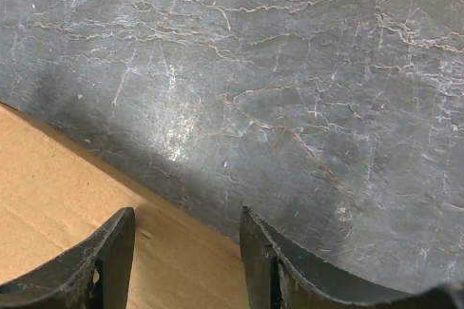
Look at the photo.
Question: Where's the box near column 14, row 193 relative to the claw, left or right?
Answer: Left.

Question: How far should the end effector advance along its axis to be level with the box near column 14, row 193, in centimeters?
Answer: 1.7 cm.

